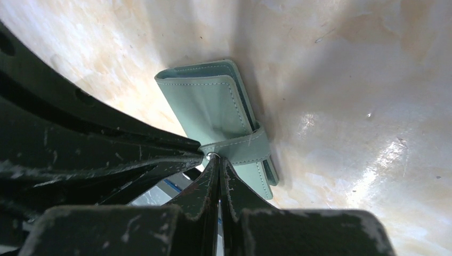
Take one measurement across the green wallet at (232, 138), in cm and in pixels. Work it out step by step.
Real size ≈ 11.7 cm
Endpoints: (191, 65), (267, 199)
Size in the image = sqrt((267 - 191)^2 + (199 - 65)^2) = 154 px
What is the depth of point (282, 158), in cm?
16.0
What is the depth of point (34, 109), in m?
0.08
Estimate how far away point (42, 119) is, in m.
0.07
